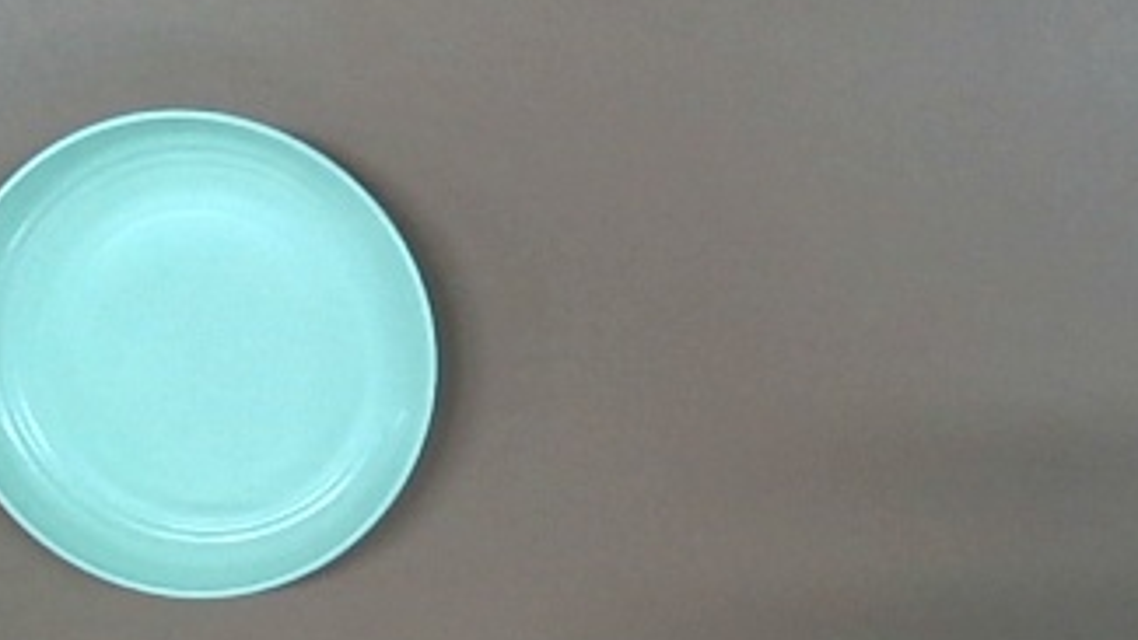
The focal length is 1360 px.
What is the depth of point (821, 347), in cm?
56.3
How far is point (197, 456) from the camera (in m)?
0.57
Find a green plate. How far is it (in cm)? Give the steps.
Pixel: (187, 351)
Edges: (190, 113), (190, 596)
Apparent size = 596 − 113 = 483 px
Physical size ≈ 19.8 cm
Distance from the camera = focal length × physical size / apparent size = 1360 × 19.8 / 483 = 55.8 cm
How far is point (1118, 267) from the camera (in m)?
0.55
